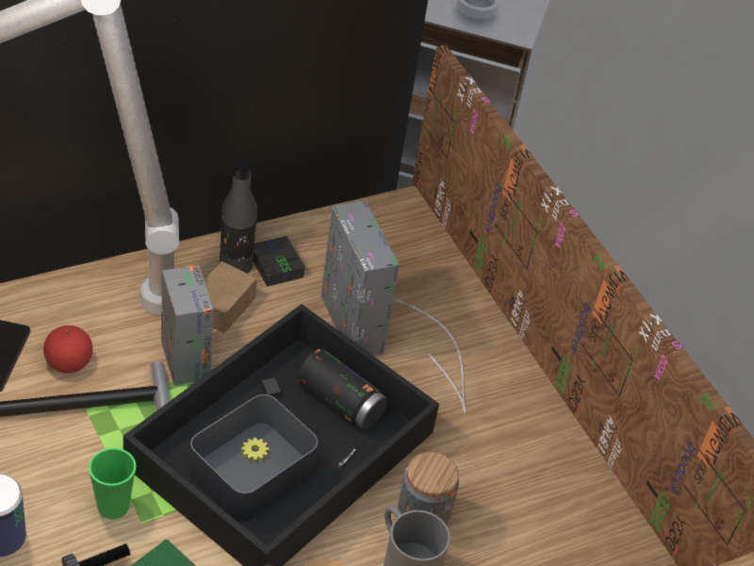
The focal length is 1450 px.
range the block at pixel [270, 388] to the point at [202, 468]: 0.7 feet
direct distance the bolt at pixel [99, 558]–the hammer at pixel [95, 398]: 1.0 feet
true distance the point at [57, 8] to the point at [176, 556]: 2.6 feet
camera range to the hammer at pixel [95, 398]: 7.5 feet
